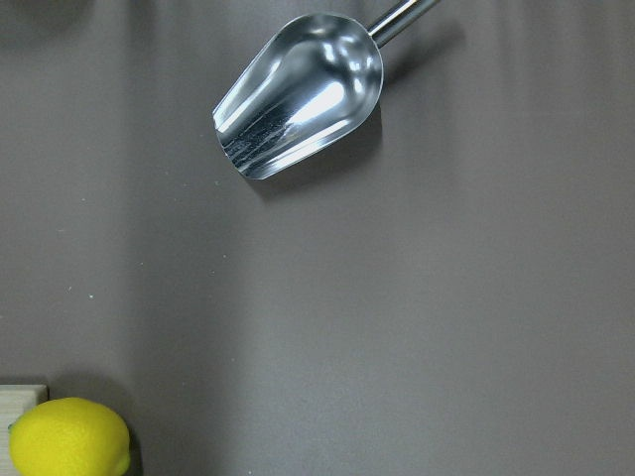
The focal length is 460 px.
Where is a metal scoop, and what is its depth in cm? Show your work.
Location: (310, 88)
Endpoints: (282, 29), (368, 115)
Apparent size = √((368 - 282)² + (115 - 29)²) = 122 px
Physical size ≈ 9.3 cm
Depth = focal length × physical size / apparent size = 460 × 9.3 / 122 = 35.1 cm
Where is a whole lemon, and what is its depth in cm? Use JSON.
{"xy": [66, 436], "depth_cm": 33.3}
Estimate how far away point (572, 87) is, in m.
0.382
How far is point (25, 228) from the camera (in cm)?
39.0
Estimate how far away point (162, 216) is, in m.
0.388
